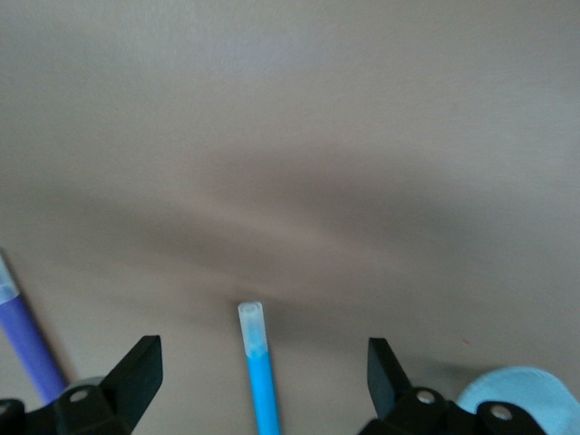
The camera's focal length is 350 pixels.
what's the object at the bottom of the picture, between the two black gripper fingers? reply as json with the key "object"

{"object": "light blue marker"}

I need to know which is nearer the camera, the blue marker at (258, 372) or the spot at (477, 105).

spot at (477, 105)

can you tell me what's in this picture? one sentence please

a black two-fingered gripper is over a plain pale surface with a light blue marker between its fingers, a purple-blue marker at the left edge, and a rounded light blue object at the lower right.

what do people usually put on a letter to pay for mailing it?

a postage stamp

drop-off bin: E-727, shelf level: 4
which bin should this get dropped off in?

it should go in bin E-727.

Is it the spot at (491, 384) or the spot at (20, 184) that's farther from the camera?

spot at (491, 384)

